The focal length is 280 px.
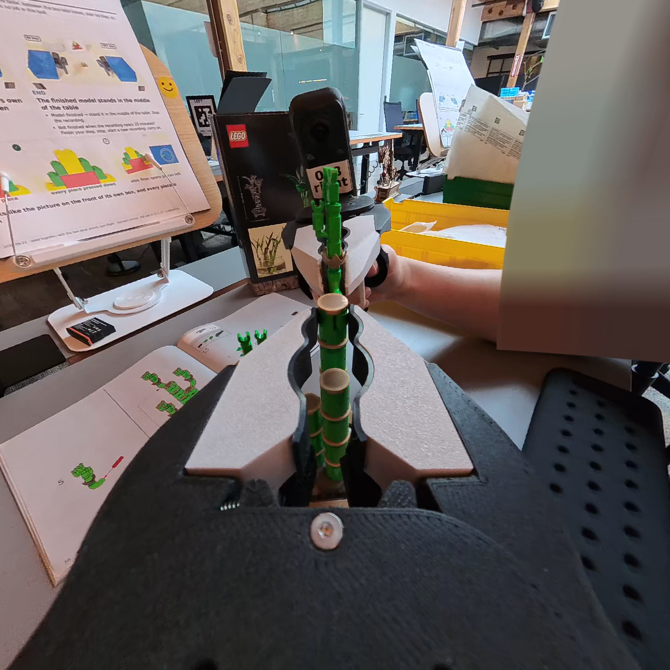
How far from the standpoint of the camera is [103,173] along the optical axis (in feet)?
1.172

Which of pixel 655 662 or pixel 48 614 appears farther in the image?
pixel 655 662

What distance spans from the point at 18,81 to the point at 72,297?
0.259 metres

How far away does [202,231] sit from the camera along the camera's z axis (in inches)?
105.54

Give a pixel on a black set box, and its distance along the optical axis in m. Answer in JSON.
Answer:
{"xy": [261, 188], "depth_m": 0.419}

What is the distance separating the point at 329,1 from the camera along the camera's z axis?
433.1 cm

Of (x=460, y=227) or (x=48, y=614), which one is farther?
(x=460, y=227)

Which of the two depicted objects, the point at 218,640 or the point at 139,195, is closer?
the point at 218,640

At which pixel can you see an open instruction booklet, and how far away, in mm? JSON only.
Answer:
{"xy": [109, 435], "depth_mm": 294}

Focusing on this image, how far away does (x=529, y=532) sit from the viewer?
53 millimetres

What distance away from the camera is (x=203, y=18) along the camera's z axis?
3.163 metres

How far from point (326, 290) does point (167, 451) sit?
116 millimetres

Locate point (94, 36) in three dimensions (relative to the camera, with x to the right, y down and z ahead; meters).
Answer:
(-0.289, -0.359, 0.338)

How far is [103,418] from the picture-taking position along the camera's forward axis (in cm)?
31.0

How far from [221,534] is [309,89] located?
233.34 inches

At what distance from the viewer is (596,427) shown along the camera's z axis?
0.271m

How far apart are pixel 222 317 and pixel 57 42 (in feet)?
1.176

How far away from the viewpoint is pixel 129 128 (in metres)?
0.371

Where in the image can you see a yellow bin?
[446, 235]

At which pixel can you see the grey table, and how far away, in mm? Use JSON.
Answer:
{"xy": [471, 370], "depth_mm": 360}

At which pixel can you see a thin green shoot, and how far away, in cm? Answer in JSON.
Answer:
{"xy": [332, 221], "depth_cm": 14.0}

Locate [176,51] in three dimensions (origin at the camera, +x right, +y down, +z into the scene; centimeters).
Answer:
(-177.3, -316.2, 313.5)
